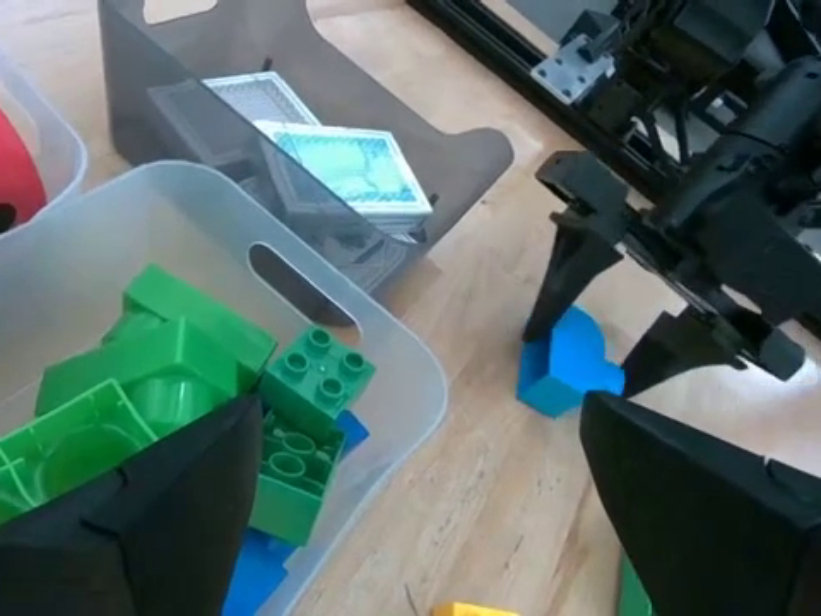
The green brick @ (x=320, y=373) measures 3 cm across.
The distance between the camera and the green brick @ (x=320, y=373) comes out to 21 cm.
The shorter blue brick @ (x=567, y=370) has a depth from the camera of 31 cm.
